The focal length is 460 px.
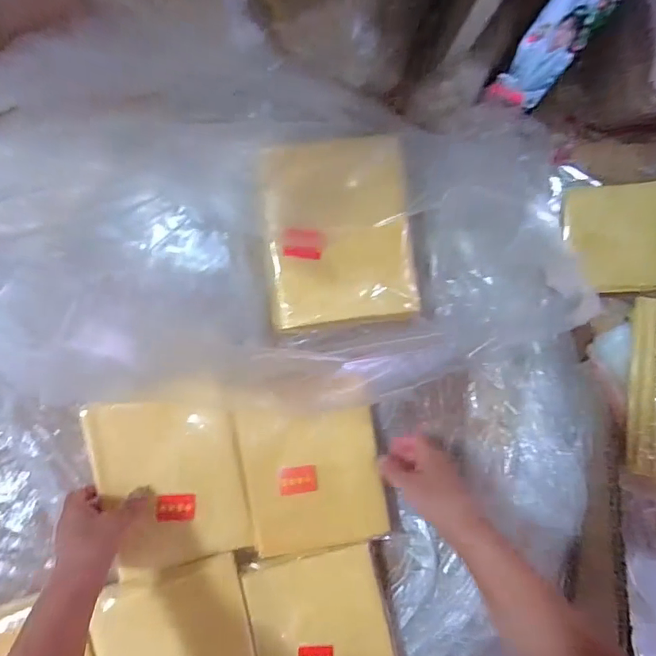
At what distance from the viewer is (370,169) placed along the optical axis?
49.7cm

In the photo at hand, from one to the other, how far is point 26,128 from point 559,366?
2.212ft

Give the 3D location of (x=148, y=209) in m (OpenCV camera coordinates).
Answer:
(-0.207, -0.134, 0.539)

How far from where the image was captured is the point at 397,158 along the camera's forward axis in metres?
0.499

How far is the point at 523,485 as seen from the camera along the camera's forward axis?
22.15 inches

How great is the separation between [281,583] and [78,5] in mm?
666

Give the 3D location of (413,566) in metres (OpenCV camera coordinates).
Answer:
(0.106, 0.296, 0.550)

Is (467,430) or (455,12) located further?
(467,430)

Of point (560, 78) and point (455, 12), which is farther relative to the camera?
point (560, 78)

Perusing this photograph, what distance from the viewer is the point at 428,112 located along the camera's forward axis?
57.3 cm

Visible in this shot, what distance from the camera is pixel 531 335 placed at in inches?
22.64

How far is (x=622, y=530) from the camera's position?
1.608 ft

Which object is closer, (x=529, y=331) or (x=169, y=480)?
(x=169, y=480)

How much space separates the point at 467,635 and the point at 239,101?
682 mm

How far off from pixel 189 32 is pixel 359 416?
0.464m

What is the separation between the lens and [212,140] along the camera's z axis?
0.560 metres

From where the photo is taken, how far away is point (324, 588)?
51.0 cm

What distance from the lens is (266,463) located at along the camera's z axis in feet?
1.702

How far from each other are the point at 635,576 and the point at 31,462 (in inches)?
26.48

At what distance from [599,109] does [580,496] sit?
17.80 inches

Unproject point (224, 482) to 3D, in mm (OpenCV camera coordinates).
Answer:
(-119, 180, 516)
